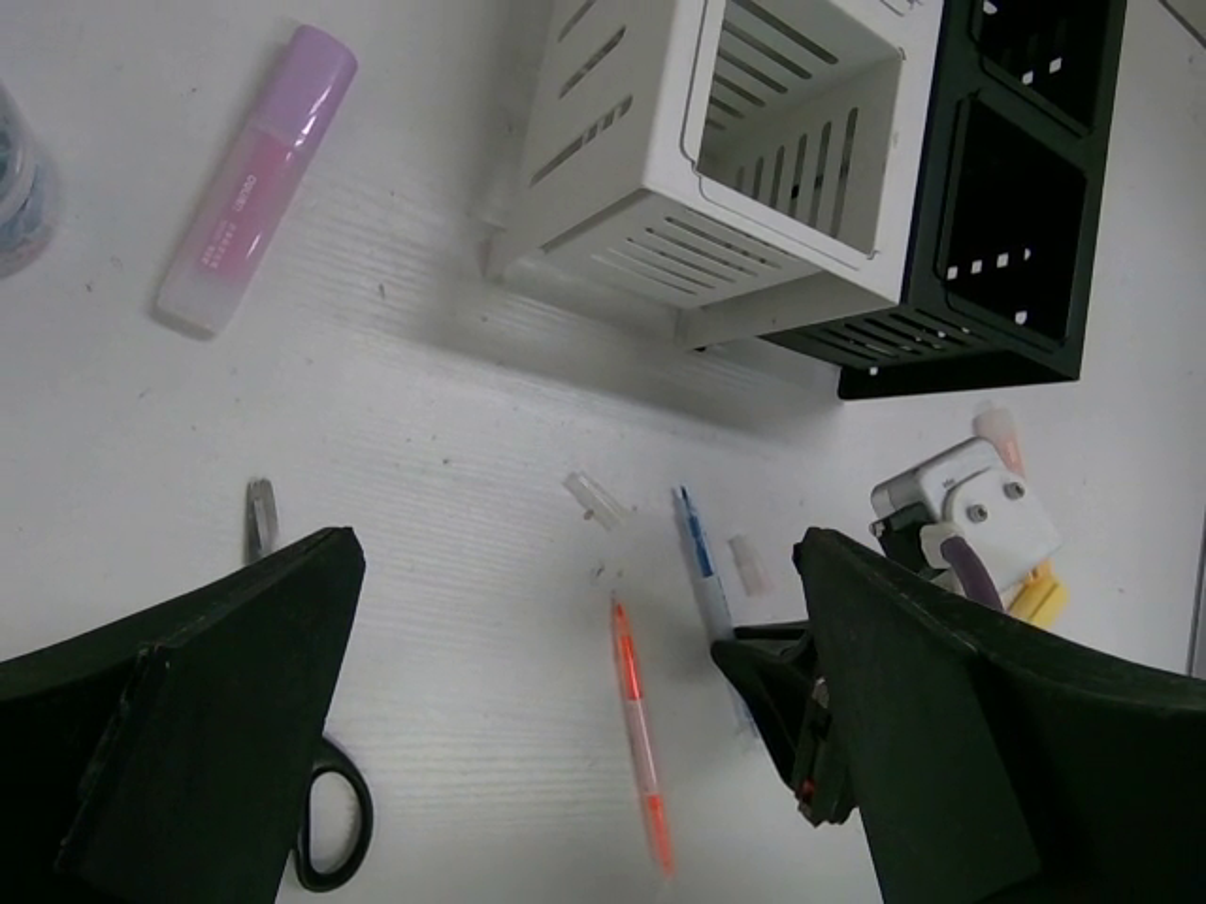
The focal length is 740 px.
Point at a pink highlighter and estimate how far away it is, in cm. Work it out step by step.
Position in the image: (223, 245)
Edge pixels: (182, 327), (332, 40)
Size in pixels = sqrt((332 - 182)**2 + (327 - 40)**2) = 324 px
True size ~ 11.8 cm
Distance from the camera = focal length * true size / size in pixels = 740 * 11.8 / 324 = 27.0 cm
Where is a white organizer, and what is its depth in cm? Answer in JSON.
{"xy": [722, 155], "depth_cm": 32.8}
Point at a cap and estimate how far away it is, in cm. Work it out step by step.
Position in the image: (315, 70)
Edge pixels: (281, 138), (332, 39)
Size in pixels = sqrt((332 - 281)**2 + (138 - 39)**2) = 111 px
True size ~ 4.2 cm
Distance from the camera = focal length * true size / size in pixels = 740 * 4.2 / 111 = 28.0 cm
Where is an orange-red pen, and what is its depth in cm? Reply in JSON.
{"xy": [626, 650], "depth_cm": 34.4}
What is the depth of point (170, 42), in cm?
26.0
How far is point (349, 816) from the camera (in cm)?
28.9
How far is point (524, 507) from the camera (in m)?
0.325
